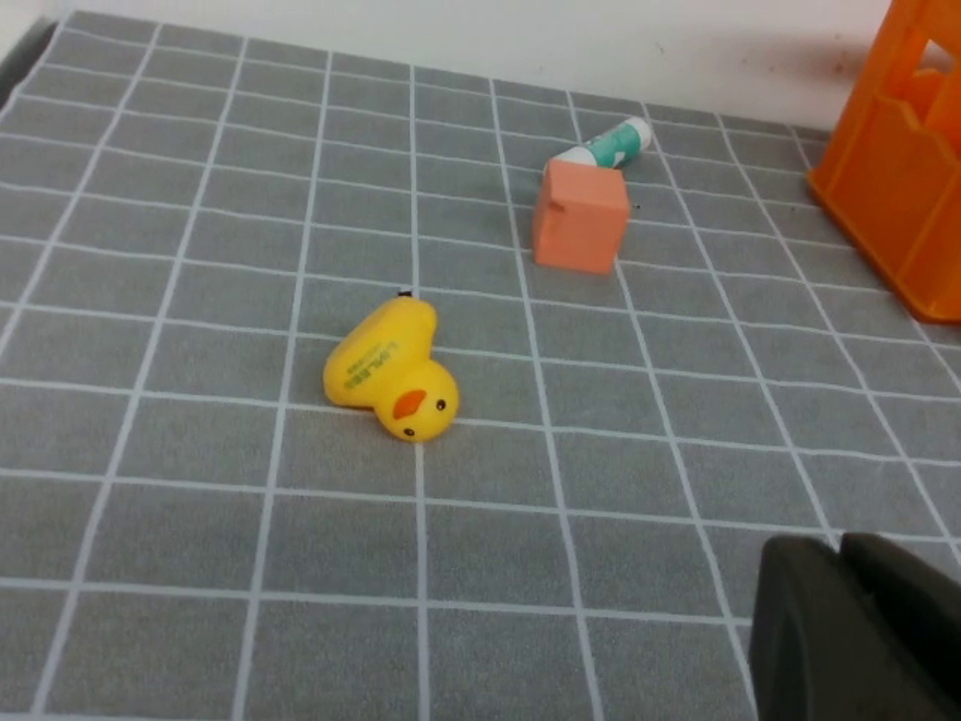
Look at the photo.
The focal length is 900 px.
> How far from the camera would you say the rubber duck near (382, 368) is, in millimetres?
324 mm.
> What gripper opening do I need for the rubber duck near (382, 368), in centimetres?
4.5 cm.
